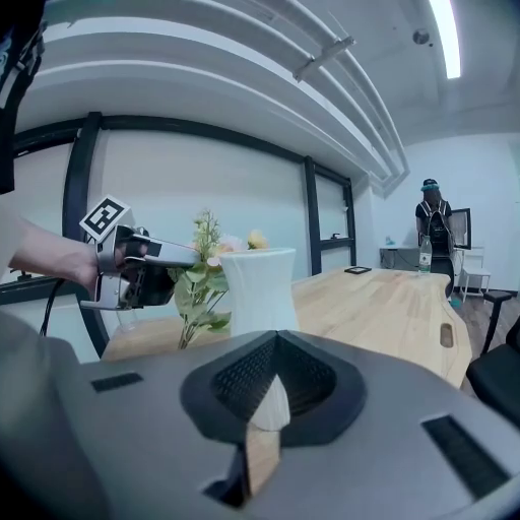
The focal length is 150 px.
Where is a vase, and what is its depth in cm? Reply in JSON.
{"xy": [259, 275], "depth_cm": 12.7}
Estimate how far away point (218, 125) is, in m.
0.813
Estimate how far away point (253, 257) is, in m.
0.123
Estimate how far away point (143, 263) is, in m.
0.168
